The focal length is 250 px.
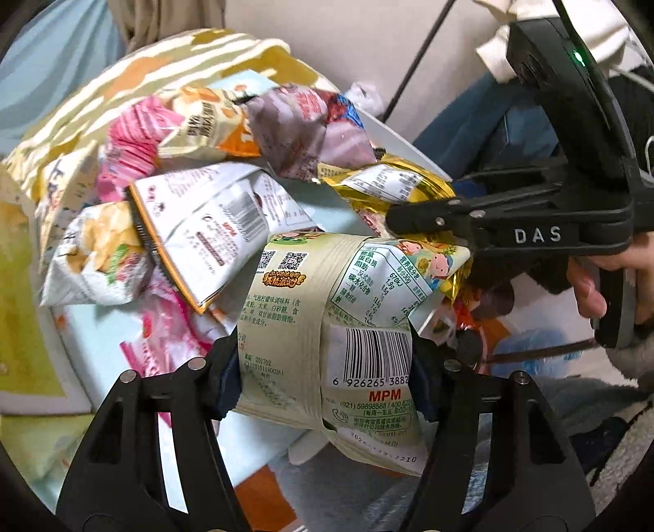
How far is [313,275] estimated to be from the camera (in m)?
0.091

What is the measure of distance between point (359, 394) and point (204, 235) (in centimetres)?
12.3

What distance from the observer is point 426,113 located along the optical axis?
691mm

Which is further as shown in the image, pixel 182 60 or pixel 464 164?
pixel 182 60

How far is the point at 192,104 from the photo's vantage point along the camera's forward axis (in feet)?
0.591

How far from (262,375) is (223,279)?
7.3 centimetres

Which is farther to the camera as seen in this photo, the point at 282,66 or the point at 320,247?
the point at 282,66

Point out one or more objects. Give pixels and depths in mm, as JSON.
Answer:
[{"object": "pale-green snack bag", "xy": [327, 311], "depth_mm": 82}]

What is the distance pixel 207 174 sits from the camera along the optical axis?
15.3 centimetres

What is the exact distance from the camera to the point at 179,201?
0.145m

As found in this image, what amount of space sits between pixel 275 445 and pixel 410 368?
13.5cm

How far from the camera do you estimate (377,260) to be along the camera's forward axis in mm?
88

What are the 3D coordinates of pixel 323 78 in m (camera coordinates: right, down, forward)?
(-0.005, -0.502, 0.613)

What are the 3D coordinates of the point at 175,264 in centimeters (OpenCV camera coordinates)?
(-9.0, 0.8, 13.2)

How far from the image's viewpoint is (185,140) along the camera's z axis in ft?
0.560

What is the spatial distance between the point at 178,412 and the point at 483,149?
477 mm

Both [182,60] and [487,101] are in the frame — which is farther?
[182,60]

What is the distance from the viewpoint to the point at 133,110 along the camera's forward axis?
16.3 centimetres
